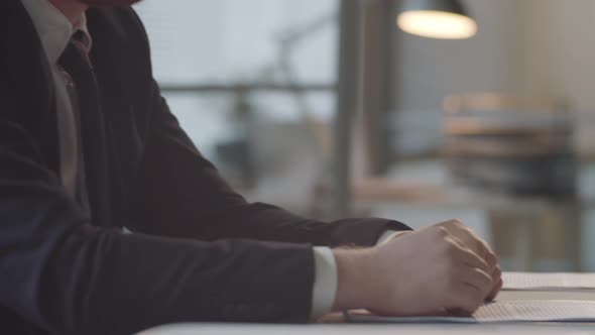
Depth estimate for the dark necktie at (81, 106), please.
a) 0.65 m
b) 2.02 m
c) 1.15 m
b
